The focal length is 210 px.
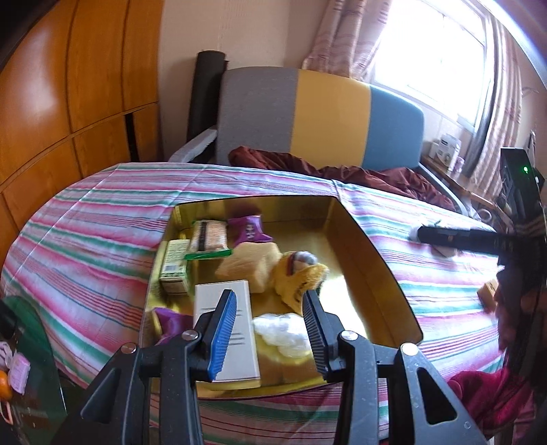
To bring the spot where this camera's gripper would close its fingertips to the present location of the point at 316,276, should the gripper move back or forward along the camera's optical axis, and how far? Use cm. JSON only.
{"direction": "forward", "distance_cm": 8.6}

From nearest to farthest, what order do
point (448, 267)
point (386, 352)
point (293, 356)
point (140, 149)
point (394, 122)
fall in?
point (386, 352) → point (293, 356) → point (448, 267) → point (394, 122) → point (140, 149)

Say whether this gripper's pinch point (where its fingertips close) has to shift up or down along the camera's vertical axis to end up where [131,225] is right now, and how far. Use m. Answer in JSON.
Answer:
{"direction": "up", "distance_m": 0.060}

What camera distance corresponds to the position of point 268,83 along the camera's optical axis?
2.670 feet

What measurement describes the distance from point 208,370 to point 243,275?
166mm

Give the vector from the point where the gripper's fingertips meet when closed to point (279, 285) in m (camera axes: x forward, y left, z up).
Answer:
(0.106, -0.012, -0.018)

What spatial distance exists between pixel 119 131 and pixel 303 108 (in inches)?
36.53

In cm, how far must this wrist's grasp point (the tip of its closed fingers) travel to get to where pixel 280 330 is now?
6.9

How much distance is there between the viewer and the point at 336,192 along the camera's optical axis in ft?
1.560

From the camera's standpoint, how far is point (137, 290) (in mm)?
239

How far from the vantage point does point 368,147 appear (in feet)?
2.976

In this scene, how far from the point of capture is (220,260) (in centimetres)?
29.3

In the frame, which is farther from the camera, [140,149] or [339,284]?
[140,149]

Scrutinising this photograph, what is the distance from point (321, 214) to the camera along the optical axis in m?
0.366

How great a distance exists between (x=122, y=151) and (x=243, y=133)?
25.69 inches

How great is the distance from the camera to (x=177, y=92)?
3.316ft

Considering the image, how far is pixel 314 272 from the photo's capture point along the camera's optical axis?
0.219 metres

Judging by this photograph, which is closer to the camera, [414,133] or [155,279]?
[155,279]

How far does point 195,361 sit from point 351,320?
219 mm

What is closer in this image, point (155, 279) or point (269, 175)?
point (155, 279)

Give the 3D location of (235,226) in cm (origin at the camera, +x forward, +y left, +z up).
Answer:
(31.3, 5.0, 1.9)

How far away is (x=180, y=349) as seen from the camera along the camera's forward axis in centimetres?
6.6

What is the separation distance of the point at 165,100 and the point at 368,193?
4.404ft

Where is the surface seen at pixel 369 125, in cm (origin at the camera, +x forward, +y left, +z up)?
(85.4, -50.0, 56.4)

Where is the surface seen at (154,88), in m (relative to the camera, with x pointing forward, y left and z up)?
(0.914, 0.716, 0.935)

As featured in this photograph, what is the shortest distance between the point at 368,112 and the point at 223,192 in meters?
0.886

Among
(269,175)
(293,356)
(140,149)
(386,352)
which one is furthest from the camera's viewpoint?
(140,149)
